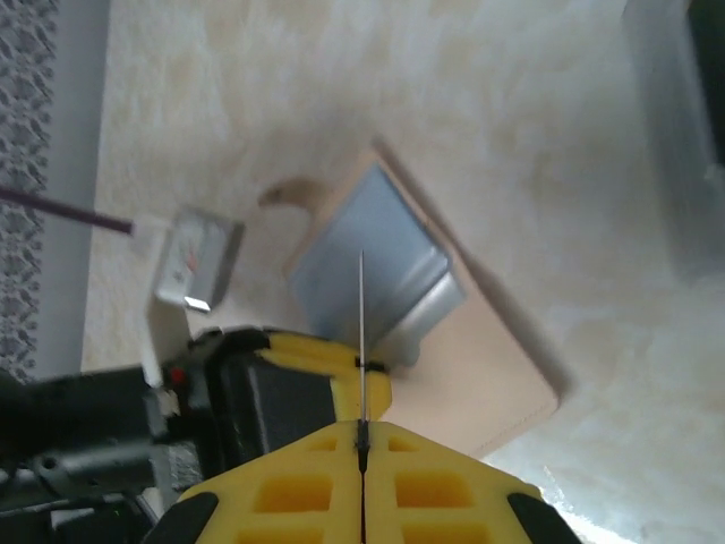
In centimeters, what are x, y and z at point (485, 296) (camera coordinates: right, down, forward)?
(5.6, 0.9, 20.2)

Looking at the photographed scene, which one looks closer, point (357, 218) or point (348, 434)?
point (348, 434)

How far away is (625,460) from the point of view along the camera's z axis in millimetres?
162

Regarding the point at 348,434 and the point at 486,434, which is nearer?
the point at 348,434

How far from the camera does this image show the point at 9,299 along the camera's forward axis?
0.622 metres

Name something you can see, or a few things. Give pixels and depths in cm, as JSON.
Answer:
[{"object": "holder", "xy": [487, 363], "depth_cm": 20.0}, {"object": "blue card", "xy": [368, 255], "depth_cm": 24.7}]

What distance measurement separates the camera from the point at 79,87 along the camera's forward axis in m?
0.631

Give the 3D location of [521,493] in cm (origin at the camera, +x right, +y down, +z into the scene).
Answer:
(2.3, 3.1, 6.3)

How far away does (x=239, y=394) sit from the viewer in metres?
0.178

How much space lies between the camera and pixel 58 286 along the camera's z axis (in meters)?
0.661

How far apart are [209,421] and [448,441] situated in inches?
4.38

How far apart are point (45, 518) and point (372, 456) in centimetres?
50.4

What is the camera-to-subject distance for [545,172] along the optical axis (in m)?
0.183

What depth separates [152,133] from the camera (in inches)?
17.97

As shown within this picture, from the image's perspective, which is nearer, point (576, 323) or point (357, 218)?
point (576, 323)

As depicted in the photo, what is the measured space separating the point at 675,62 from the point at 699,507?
0.496ft

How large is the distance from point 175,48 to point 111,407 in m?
0.367

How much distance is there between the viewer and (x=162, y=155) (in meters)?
0.439
